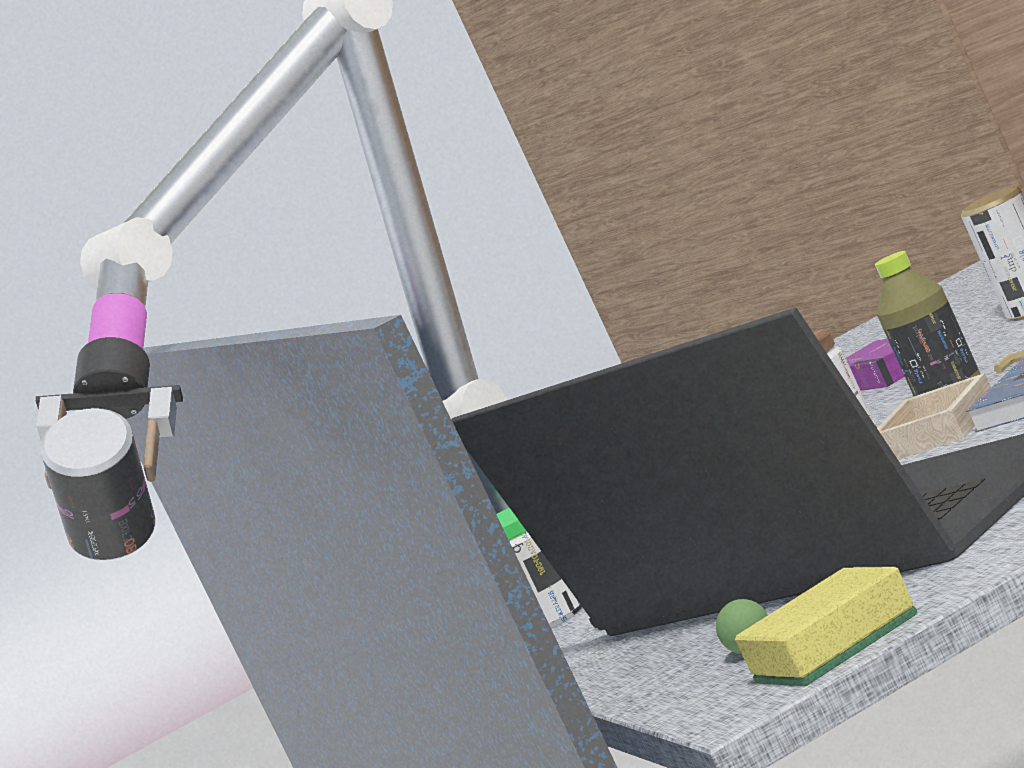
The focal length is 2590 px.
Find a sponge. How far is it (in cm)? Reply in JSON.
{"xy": [826, 626], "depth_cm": 176.2}
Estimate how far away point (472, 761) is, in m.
1.964
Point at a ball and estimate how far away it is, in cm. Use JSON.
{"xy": [737, 621], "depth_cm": 187.2}
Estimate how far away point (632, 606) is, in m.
2.085
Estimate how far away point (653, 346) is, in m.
7.281
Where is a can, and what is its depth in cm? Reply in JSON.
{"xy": [98, 484], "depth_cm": 205.1}
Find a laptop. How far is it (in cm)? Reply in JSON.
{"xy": [725, 478], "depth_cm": 194.3}
